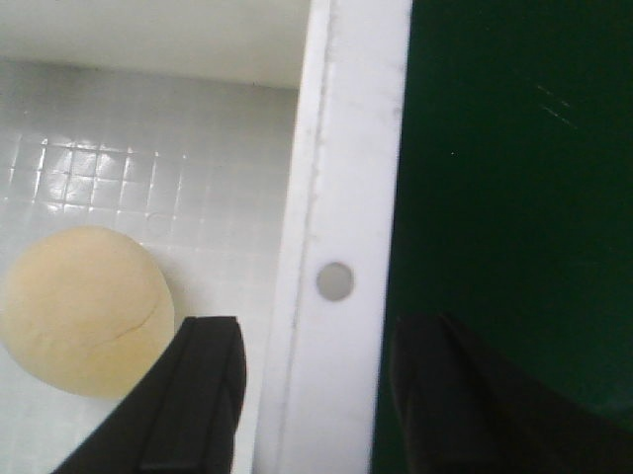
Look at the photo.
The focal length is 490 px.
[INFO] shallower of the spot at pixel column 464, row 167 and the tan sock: Not in this picture.
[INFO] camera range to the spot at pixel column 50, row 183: 298 mm.
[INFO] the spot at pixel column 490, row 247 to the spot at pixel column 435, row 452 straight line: 240 mm.
